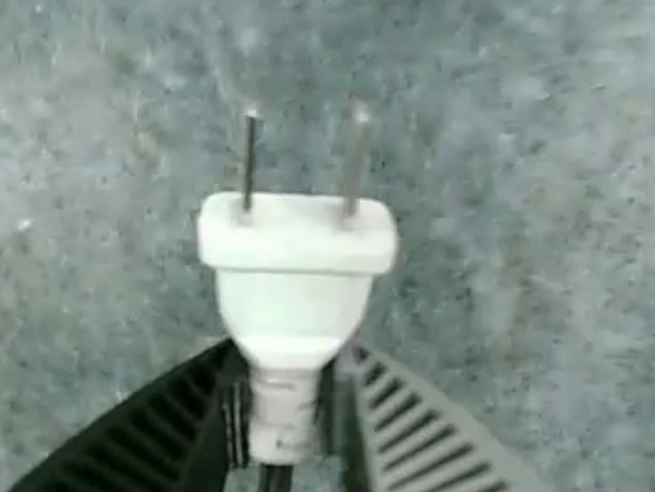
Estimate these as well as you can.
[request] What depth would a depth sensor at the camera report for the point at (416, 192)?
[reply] 0.166 meters
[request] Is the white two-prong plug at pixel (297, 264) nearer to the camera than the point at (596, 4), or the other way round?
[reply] the white two-prong plug at pixel (297, 264)
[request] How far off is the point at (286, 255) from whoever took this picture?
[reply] 0.114 meters
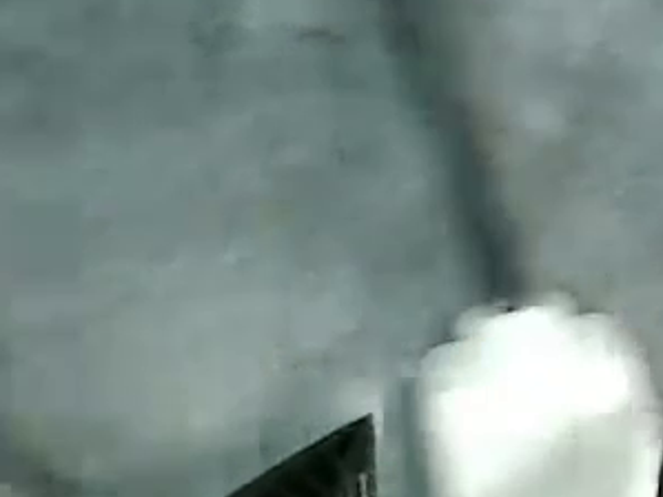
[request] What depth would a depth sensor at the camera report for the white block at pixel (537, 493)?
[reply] 0.133 meters
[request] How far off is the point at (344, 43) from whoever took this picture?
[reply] 0.130 meters
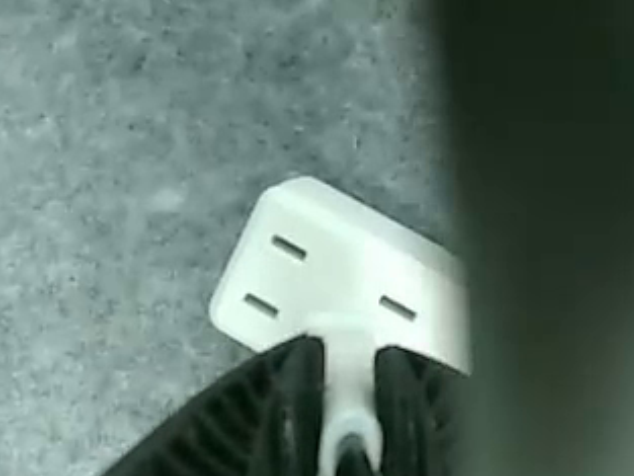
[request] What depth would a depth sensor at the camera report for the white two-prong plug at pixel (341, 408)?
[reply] 0.120 meters
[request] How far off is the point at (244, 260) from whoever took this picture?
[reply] 0.180 meters
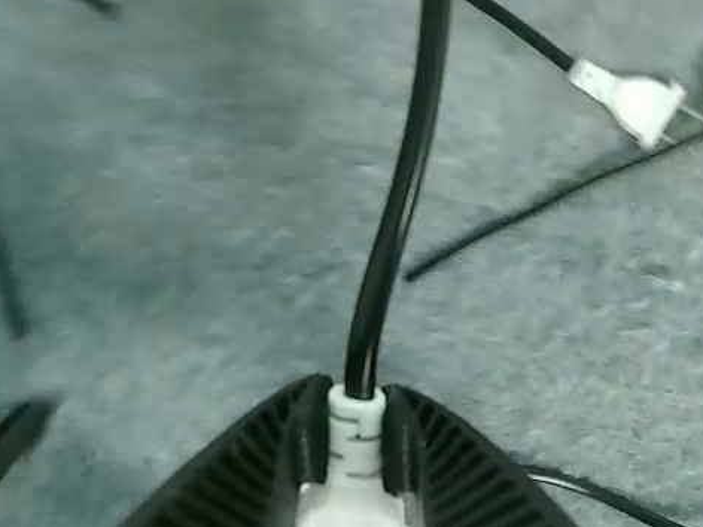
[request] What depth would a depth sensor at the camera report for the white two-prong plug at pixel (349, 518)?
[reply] 0.119 meters
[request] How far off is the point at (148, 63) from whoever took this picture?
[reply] 0.295 meters
